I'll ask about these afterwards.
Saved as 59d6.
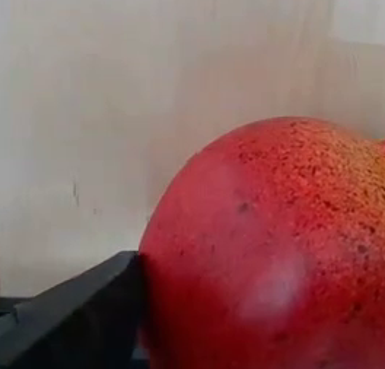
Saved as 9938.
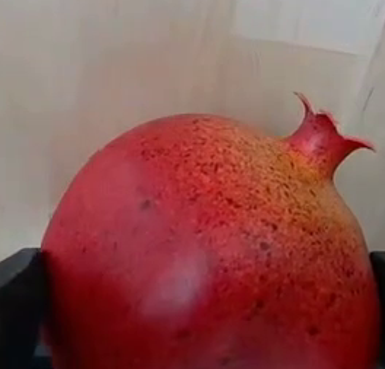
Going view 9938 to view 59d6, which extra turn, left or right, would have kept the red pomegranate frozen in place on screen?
Right.
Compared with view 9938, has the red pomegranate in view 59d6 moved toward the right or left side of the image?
Right.
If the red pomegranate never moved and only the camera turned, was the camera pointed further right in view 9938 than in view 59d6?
Yes.
